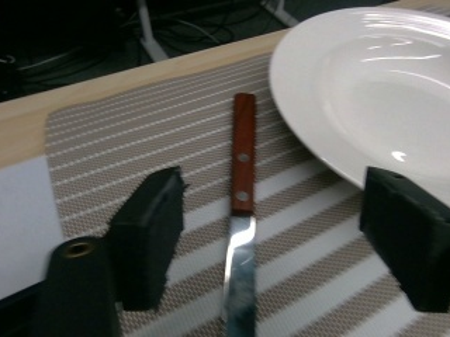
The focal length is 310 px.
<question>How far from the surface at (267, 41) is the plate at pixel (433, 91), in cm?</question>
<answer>~16.5 cm</answer>
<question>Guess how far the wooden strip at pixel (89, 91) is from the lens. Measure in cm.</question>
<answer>~26.9 cm</answer>
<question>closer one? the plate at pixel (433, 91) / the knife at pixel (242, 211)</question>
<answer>the knife</answer>
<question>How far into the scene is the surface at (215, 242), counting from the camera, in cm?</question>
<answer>~16.3 cm</answer>
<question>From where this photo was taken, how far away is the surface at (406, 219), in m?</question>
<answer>~0.075 m</answer>
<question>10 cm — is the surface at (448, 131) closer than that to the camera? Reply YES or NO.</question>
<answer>NO</answer>
